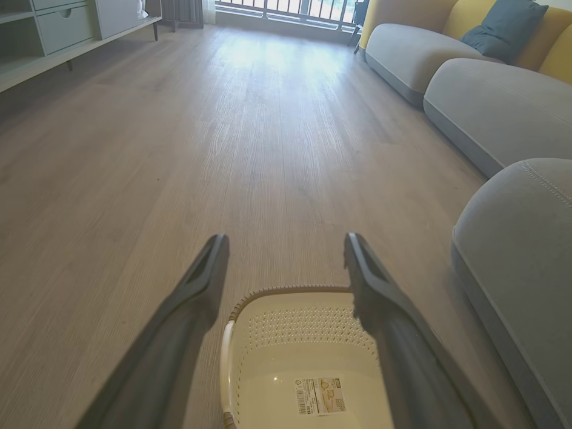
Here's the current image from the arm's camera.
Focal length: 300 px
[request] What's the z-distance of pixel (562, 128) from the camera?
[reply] 846 mm
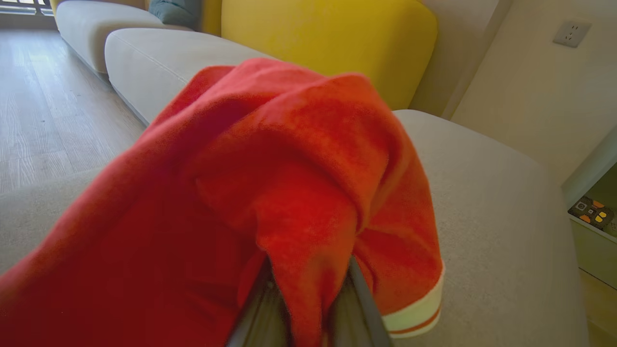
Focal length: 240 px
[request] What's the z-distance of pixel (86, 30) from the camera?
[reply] 1183 mm
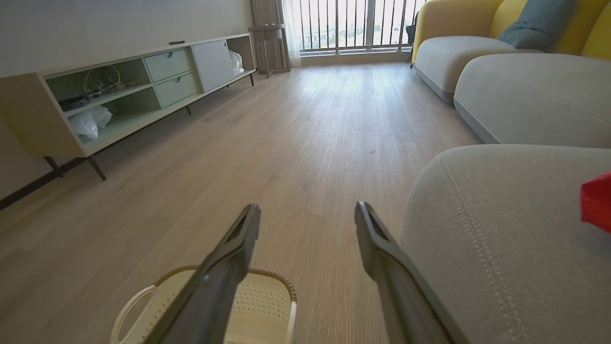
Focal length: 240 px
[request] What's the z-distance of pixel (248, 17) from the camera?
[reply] 3006 mm
